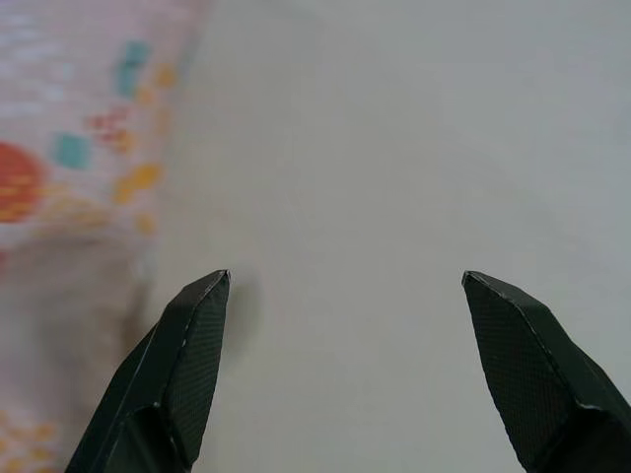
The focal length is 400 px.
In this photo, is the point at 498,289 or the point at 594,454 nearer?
the point at 594,454

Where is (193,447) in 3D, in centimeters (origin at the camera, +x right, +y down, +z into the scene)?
(-2.4, 4.2, 7.8)

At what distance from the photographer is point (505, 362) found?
3.48 inches

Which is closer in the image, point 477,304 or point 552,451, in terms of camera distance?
point 552,451

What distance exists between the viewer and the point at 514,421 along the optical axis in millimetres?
84

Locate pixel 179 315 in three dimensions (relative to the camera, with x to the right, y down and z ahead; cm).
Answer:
(-2.8, 1.7, 8.1)

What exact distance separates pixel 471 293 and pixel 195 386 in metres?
0.074

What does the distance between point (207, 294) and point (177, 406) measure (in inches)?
1.02

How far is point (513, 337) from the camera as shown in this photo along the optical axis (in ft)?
0.279

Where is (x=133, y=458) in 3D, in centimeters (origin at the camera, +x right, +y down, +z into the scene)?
(-2.9, 3.7, 6.4)

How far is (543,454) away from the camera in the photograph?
0.240 ft

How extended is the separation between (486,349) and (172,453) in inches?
2.94

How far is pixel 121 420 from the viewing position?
0.206 ft

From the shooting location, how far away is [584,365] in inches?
2.80

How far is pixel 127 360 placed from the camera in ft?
0.237

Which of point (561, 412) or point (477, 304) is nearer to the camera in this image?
point (561, 412)

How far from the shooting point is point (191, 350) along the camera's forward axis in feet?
0.257

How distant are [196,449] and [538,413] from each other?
0.067 metres

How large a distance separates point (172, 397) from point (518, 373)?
0.068m

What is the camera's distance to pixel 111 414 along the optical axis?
0.209ft

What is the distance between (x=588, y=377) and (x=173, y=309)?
79mm
